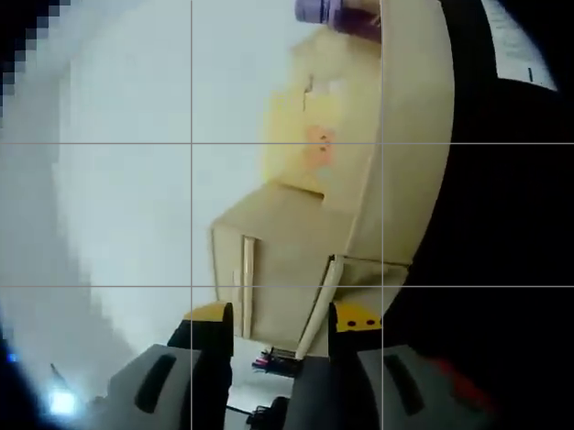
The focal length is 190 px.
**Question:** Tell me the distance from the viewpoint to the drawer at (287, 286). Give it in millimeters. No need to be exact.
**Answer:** roughly 139 mm

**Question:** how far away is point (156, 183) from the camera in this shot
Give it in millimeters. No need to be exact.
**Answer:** roughly 359 mm

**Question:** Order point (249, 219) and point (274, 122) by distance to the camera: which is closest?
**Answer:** point (249, 219)

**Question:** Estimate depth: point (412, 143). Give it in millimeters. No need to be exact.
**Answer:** roughly 86 mm

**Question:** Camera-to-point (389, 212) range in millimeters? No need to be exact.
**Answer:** roughly 104 mm

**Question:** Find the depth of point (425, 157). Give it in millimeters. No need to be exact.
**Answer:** roughly 88 mm

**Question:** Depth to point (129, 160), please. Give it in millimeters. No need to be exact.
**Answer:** roughly 347 mm

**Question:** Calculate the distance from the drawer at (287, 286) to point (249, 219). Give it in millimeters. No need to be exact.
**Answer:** roughly 58 mm

